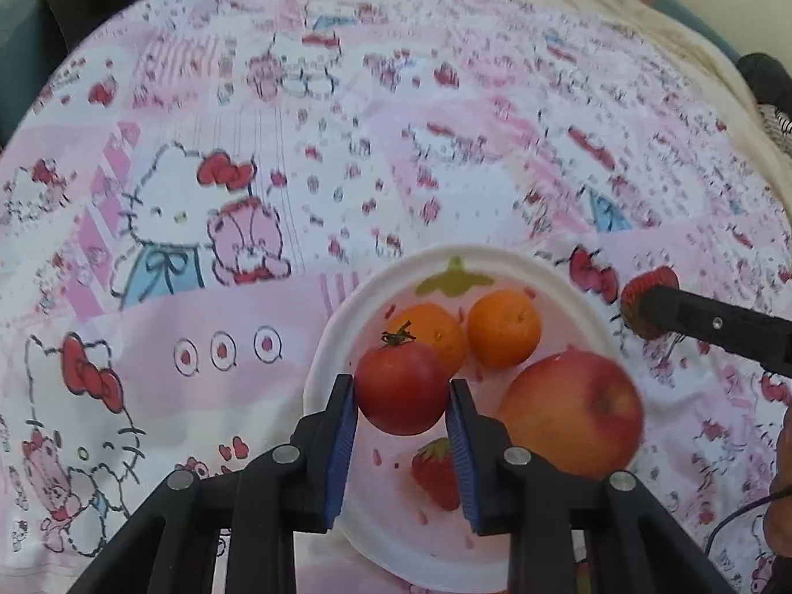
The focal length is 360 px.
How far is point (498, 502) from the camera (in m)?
0.067
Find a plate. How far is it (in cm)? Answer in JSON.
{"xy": [389, 520], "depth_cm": 15.4}
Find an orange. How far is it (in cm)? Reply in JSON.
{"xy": [505, 324], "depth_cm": 18.5}
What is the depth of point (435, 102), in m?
0.284
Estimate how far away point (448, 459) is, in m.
0.161
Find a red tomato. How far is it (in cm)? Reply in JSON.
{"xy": [402, 382], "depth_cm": 10.5}
